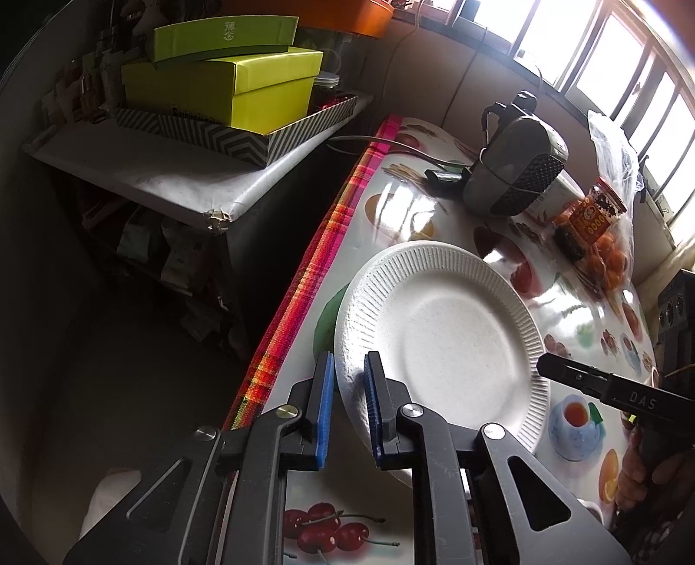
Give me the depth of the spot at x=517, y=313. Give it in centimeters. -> 18cm
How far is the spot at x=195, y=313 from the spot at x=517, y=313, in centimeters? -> 73cm
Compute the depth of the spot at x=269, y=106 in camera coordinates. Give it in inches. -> 9in
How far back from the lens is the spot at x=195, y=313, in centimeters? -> 66cm
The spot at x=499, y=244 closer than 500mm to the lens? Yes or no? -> Yes
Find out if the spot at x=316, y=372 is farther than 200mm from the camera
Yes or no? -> No
